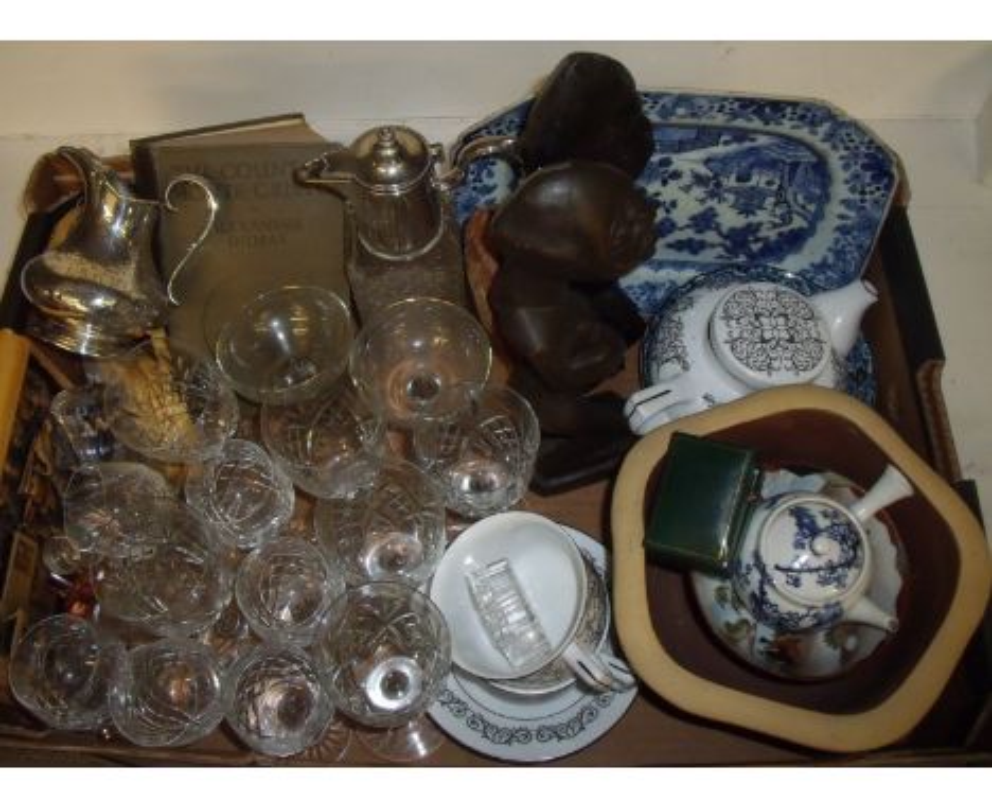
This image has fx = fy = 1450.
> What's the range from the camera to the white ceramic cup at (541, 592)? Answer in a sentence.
The depth of the white ceramic cup at (541, 592) is 101.9 cm.
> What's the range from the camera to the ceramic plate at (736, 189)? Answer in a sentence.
The depth of the ceramic plate at (736, 189) is 107.7 cm.
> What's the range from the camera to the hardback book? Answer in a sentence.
The depth of the hardback book is 106.7 cm.
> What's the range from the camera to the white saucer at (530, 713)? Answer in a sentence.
The depth of the white saucer at (530, 713) is 100.2 cm.
